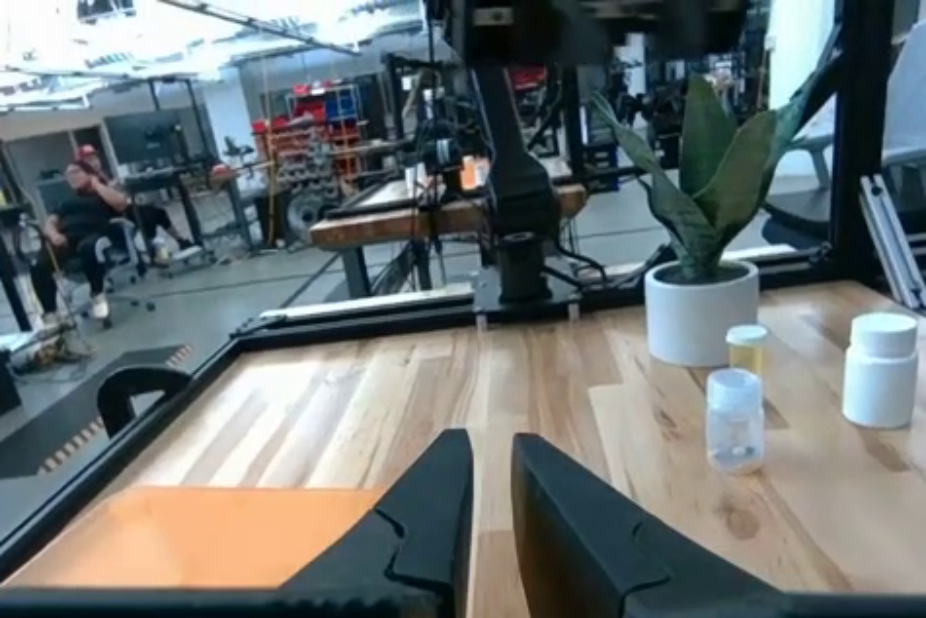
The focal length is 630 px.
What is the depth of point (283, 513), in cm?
36.4
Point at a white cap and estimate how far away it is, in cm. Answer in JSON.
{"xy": [884, 330], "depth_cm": 40.4}
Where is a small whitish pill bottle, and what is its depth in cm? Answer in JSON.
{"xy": [735, 388], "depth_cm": 39.6}
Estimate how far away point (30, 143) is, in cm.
443.2
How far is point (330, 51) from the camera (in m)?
4.638
